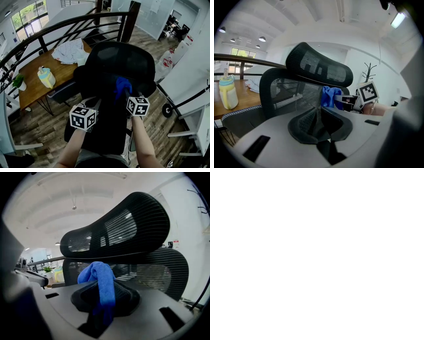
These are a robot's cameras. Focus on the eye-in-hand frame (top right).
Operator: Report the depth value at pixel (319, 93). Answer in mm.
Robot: Around 248 mm.
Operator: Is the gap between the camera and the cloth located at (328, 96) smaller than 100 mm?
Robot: Nope
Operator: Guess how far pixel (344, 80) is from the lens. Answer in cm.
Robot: 27.9 cm from the camera.
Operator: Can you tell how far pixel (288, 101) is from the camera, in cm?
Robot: Somewhere near 18.0 cm.
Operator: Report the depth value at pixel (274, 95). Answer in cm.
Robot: That's 14.8 cm.
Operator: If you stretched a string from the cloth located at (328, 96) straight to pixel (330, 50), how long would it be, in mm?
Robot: That's roughly 3463 mm.
